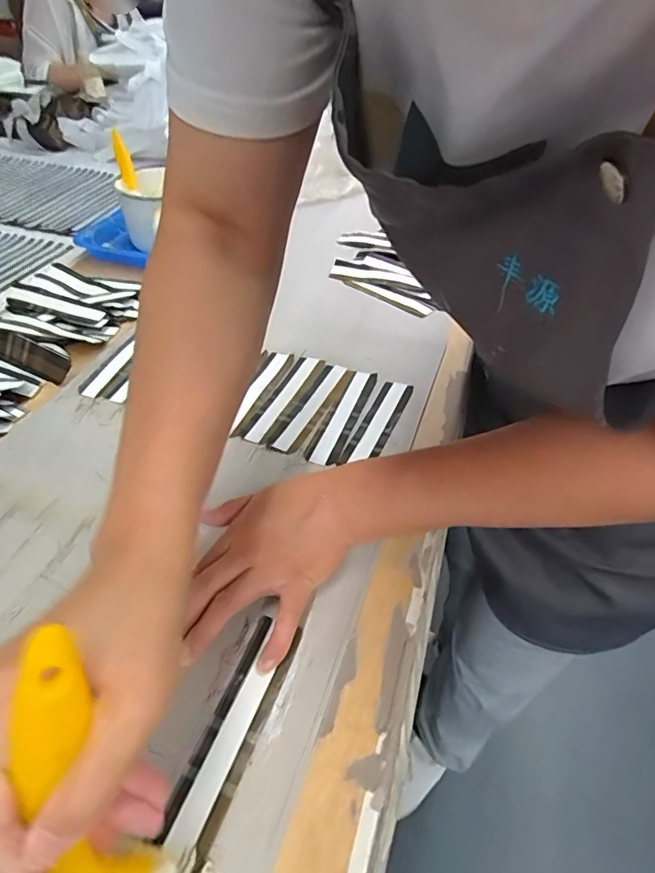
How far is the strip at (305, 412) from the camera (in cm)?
52.3
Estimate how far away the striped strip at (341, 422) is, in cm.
51.4
